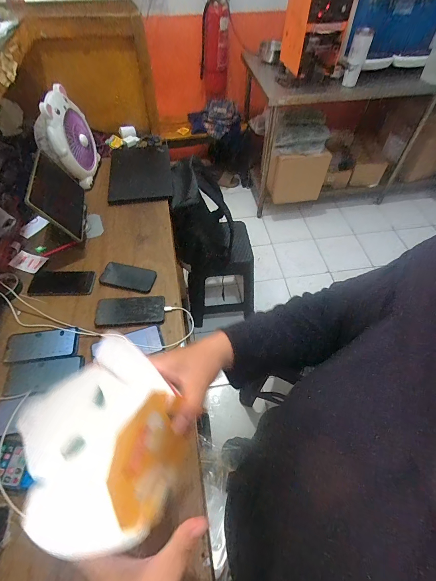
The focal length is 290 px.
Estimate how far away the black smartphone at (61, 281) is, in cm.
77.6
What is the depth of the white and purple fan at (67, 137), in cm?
97.1
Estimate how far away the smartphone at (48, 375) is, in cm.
63.5
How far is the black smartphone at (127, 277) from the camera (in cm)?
78.9
